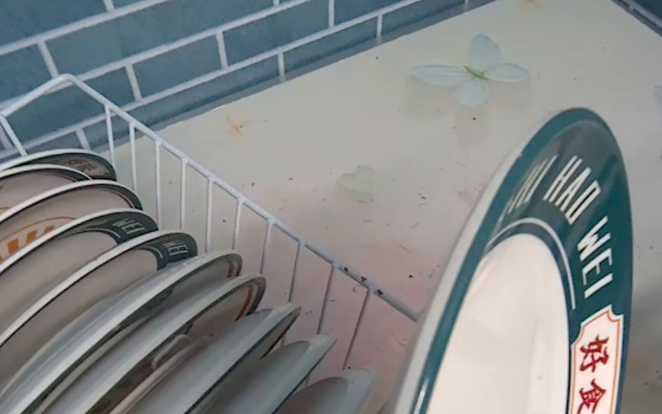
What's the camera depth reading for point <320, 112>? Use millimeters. 602
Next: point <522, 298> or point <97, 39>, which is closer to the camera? point <522, 298>
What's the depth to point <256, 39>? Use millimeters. 635
